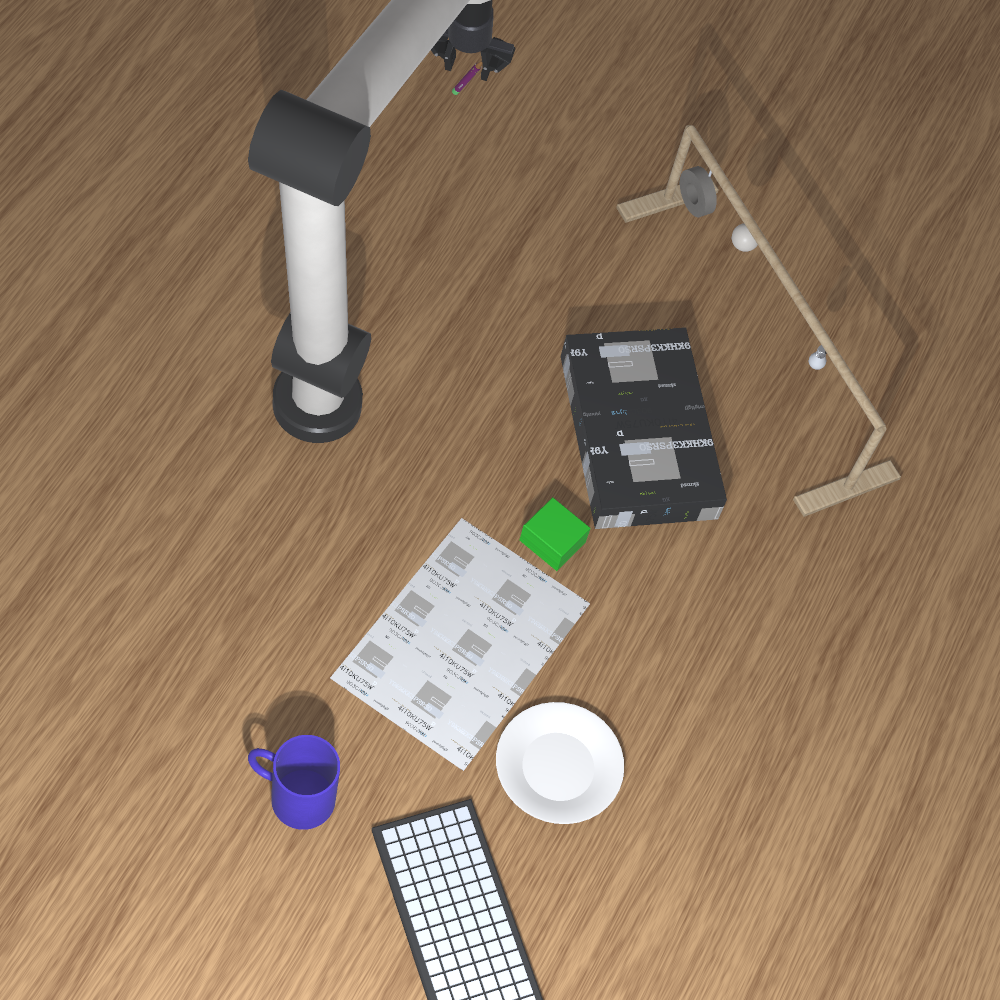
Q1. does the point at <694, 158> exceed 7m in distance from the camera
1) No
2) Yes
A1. 1

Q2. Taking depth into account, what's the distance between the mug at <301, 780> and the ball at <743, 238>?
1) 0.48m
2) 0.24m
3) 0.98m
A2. 3

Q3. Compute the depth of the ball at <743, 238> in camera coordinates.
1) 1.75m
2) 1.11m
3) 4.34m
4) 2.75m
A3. 4

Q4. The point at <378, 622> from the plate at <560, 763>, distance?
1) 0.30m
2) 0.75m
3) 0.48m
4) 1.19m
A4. 1

